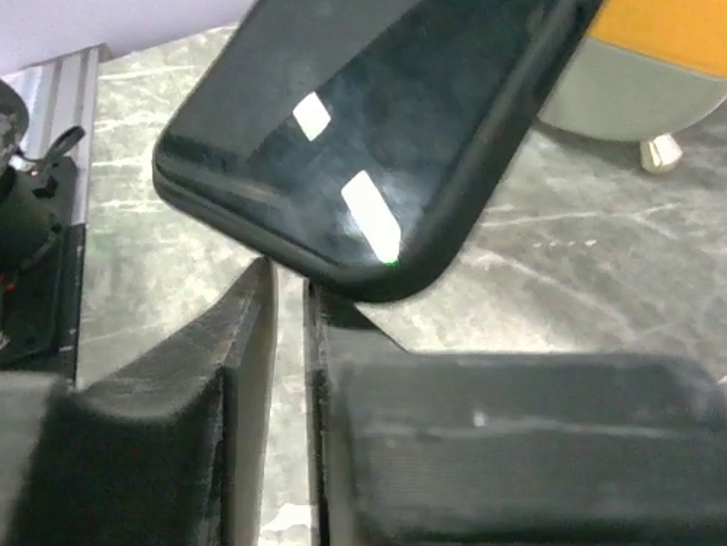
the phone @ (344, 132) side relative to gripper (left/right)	Right.
